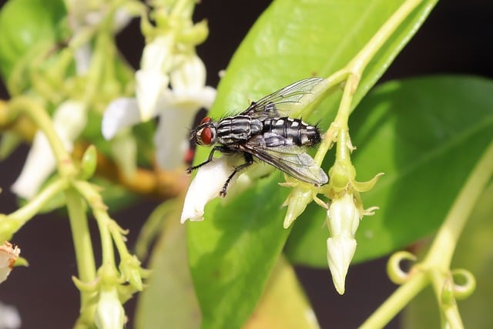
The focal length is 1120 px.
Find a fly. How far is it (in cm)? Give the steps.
Pixel: (267, 135)
Edge pixels: (192, 138), (320, 133)
Apparent span = sqrt((320 - 192)^2 + (138 - 133)^2) = 128 px
Physical span ≈ 1.2 cm
Distance = focal length * physical span / apparent span = 1120 * 1.2 / 128 = 10.5 cm
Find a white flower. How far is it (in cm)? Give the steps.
Pixel: (166, 110)
Edge pixels: (107, 139), (205, 78)
Apparent span = sqrt((205 - 107)^2 + (139 - 78)^2) = 115 px
Physical span ≈ 1.3 cm
Distance = focal length * physical span / apparent span = 1120 * 1.3 / 115 = 12.7 cm
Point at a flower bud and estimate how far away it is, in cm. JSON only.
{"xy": [341, 237], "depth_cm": 9.4}
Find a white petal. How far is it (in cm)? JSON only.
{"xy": [206, 186], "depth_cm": 9.9}
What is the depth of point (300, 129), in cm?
10.0
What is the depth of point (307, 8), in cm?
11.4
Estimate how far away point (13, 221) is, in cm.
9.9
